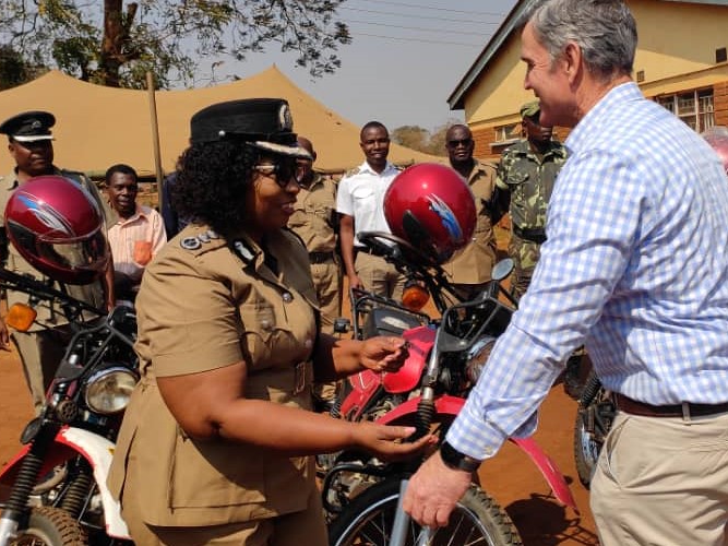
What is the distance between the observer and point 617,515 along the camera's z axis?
6.06ft

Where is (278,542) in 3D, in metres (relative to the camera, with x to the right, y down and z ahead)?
(-0.20, 0.64, 2.15)

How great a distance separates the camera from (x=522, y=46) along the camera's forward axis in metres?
1.92

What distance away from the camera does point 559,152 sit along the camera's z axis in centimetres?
576

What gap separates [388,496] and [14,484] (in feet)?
3.92

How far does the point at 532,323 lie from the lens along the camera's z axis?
169 cm

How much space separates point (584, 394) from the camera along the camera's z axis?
4020 millimetres

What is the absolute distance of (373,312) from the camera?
355 centimetres

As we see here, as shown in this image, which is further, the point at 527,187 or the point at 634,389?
the point at 527,187

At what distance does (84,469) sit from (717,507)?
2141mm

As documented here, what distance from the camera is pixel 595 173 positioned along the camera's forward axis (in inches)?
65.1

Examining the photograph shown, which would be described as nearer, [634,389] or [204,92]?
[634,389]

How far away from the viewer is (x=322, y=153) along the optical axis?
1405 centimetres

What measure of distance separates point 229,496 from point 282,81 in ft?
47.6

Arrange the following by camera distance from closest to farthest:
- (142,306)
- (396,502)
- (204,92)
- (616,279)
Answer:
1. (616,279)
2. (142,306)
3. (396,502)
4. (204,92)

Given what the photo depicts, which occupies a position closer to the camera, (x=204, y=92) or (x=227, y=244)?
(x=227, y=244)

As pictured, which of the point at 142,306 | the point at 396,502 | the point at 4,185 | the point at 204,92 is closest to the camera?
the point at 142,306

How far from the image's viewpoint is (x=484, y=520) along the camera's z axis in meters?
2.83

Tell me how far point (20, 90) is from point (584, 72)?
13945 millimetres

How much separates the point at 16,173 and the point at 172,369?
331 cm

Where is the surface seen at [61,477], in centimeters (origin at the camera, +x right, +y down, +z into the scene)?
(-104, 71, 317)

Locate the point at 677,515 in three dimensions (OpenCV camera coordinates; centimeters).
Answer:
(64, 50, 180)

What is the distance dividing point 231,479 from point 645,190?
1074 mm
